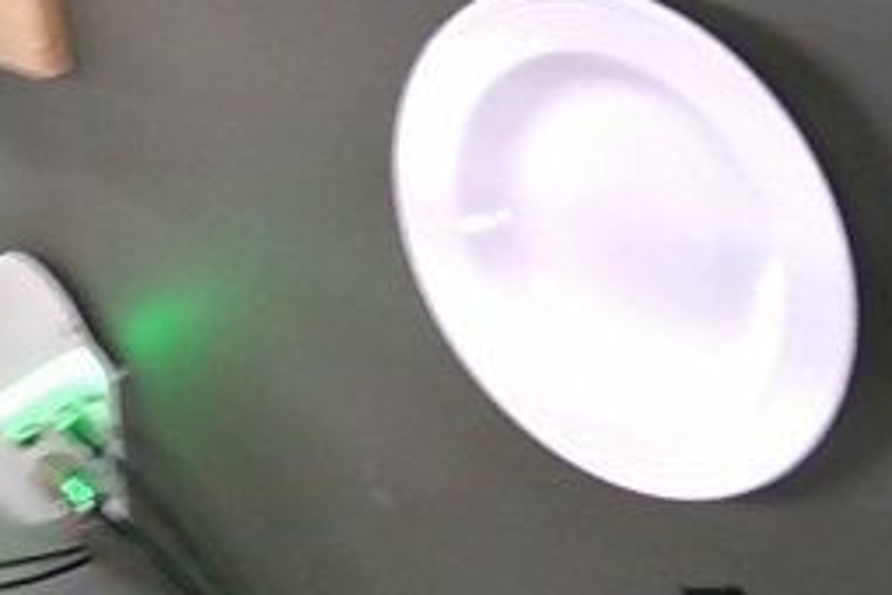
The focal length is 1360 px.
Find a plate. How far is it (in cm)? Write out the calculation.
Location: (620, 222)
Opposite edges: (429, 42), (822, 436)
Span in the image = √((822 − 429)² + (436 − 42)²) = 556 px
True span ≈ 21.7 cm
Depth = focal length × true span ÷ span in the image = 1360 × 21.7 ÷ 556 = 53.1 cm
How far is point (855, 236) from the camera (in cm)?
49.1
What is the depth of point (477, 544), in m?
0.728
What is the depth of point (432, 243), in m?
0.616
